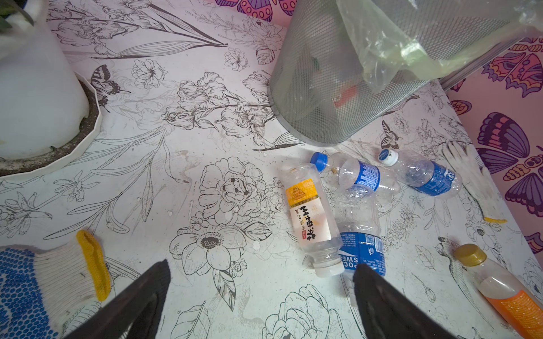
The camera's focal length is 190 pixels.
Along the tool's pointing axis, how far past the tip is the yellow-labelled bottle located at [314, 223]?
The forward offset of the yellow-labelled bottle located at [314, 223] from the gripper's fingertips along the gripper's axis is 15cm.
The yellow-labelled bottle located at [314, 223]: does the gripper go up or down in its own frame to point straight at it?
In the gripper's own frame, the vertical direction toward the yellow-labelled bottle located at [314, 223] is down.
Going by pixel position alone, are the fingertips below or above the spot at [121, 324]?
The fingertips appear above the spot at [121, 324] in the photo.
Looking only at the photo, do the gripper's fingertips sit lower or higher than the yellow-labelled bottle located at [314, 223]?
In the photo, the gripper's fingertips appear lower than the yellow-labelled bottle located at [314, 223].
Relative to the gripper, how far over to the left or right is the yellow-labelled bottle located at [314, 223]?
The left/right gap between the gripper fingers and the yellow-labelled bottle located at [314, 223] measures 8cm to the right.
